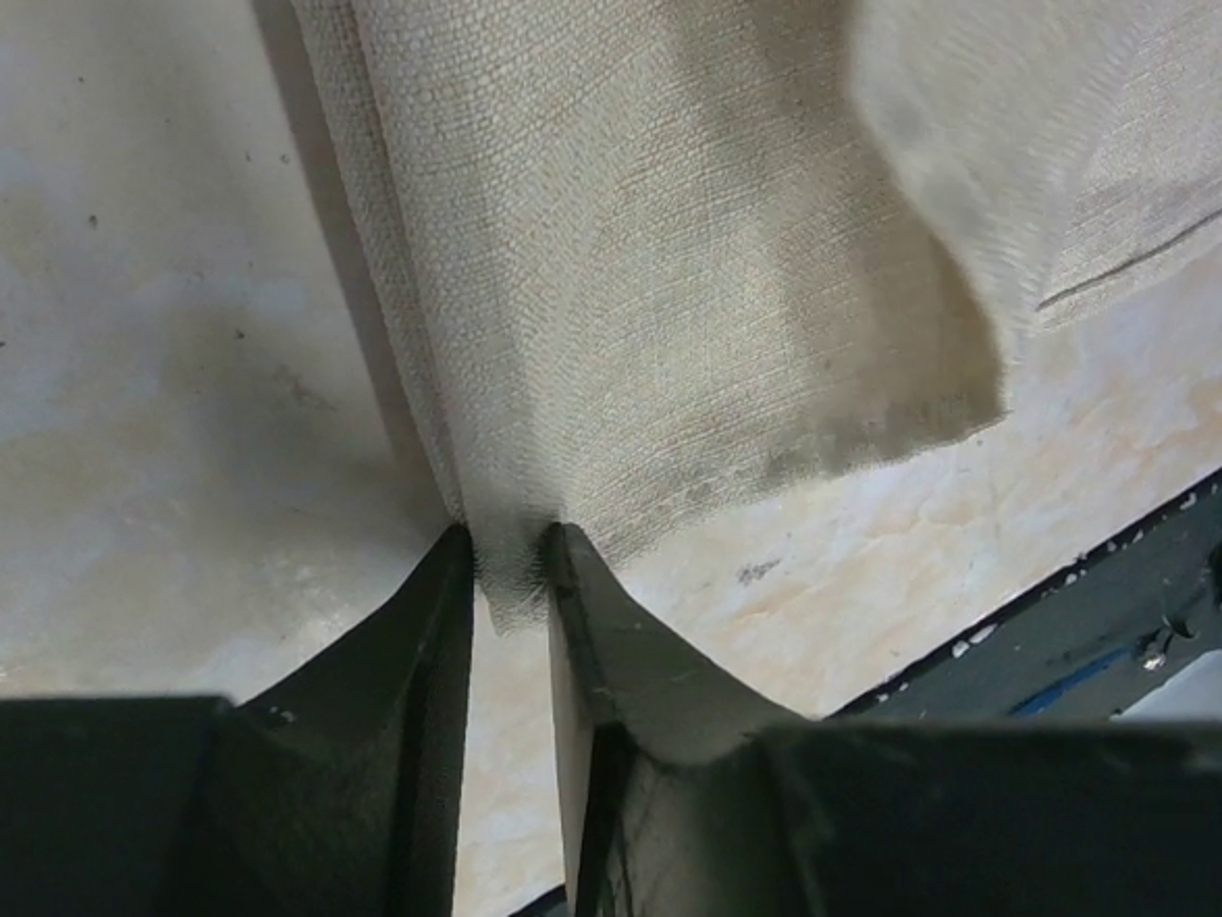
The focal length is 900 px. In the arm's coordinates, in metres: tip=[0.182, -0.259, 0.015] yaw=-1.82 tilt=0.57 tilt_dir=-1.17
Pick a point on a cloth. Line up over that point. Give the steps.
Cloth: at (755, 161)
Going straight down, the gripper lands at: (502, 538)
Error right in the image ≈ 0.044 m
Error up in the image ≈ 0.059 m
Image right, in the arm's axes = (cos(yaw), sin(yaw)) = (cos(-1.82), sin(-1.82)) = (-0.247, -0.969)
Image up, in the arm's axes = (-sin(yaw), cos(yaw)) = (0.969, -0.247)
Move = error right · image right + error up · image up = 0.044 · (-0.247, -0.969) + 0.059 · (0.969, -0.247) = (0.046, -0.057) m
Target = tip + move = (0.182, -0.259) + (0.046, -0.057) = (0.228, -0.316) m
Length of the move = √(0.046² + (-0.057)²) = 0.073 m
Lined up already (within 0.02 m)? 0.073 ≥ 0.02, so no
